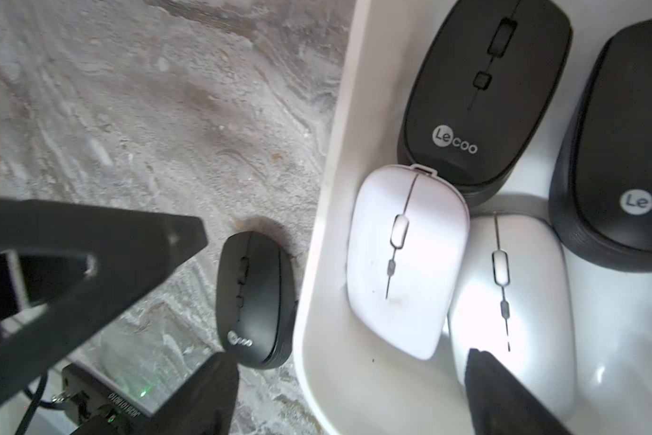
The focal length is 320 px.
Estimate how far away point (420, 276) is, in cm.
15.3
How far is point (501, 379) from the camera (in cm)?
7.7
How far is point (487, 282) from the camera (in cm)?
15.9
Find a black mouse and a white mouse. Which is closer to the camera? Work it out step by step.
Black mouse: pixel (254, 299), depth ≈ 21.5 cm
White mouse: pixel (404, 260), depth ≈ 15.2 cm
Comparison: 15.2 < 21.5
Closer: white mouse
